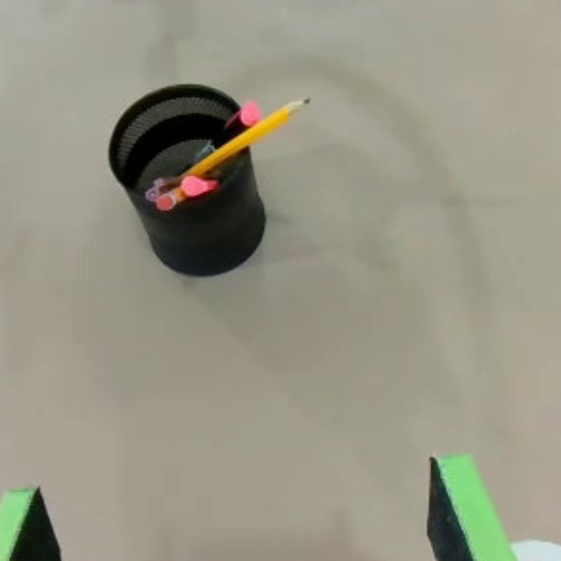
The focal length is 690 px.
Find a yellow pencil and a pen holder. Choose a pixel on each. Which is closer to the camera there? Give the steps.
Yellow pencil: at (207, 165), depth ≈ 36.2 cm
Pen holder: at (207, 234), depth ≈ 41.6 cm
Depths: 36.2 < 41.6
Closer to the camera: yellow pencil
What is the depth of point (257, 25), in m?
0.541
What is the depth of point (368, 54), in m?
0.515
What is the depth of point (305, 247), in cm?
46.1
